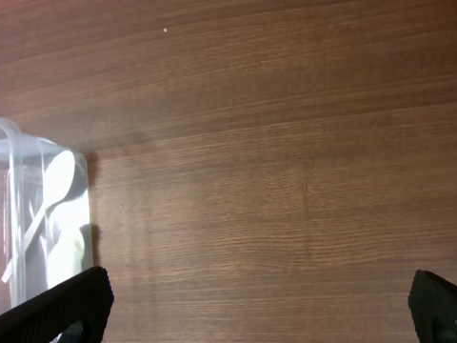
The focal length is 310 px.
side-to-side offset of the white spoon at [58, 175] from fingertips
[mm]
Answer:
222 millimetres to the left.
How far does the hand need to go straight ahead to be even with the white spoon at [58, 175] (mm)?
Answer:
Around 229 millimetres to go.
